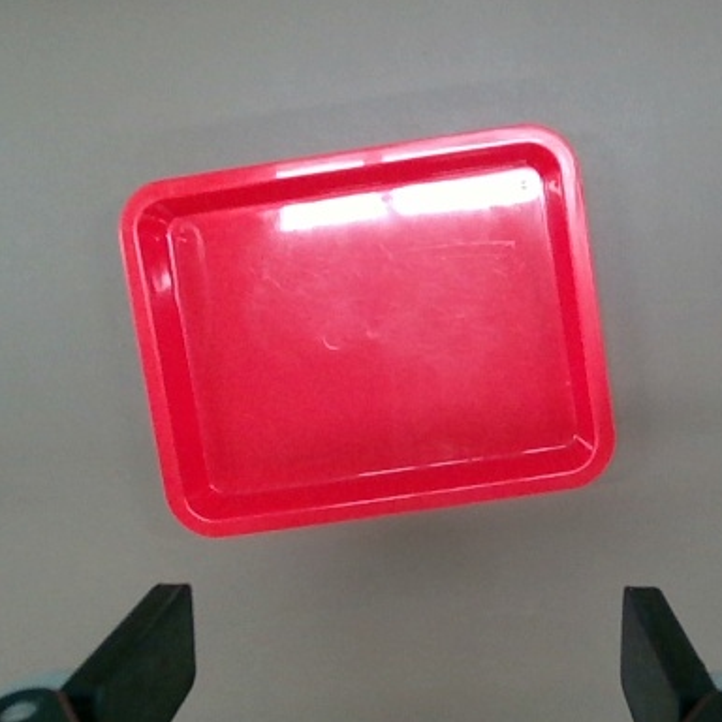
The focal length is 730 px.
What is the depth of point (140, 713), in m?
0.12
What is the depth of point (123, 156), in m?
0.55
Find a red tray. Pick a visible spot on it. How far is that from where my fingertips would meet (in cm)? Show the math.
Where the fingertips would meet: at (409, 603), depth ≈ 16.4 cm
Red tray: at (367, 324), depth ≈ 54.8 cm
Ahead = object depth - fingertip depth = 54.8 - 16.4 = 38.4 cm
Right of the fingertips ≈ -5.5 cm
Down from the fingertips ≈ -6.5 cm
Straight-line distance = √(ahead² + right² + down²) = √(38.4² + (-5.5)² + (-6.5)²) = 39.3 cm
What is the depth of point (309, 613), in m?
0.57
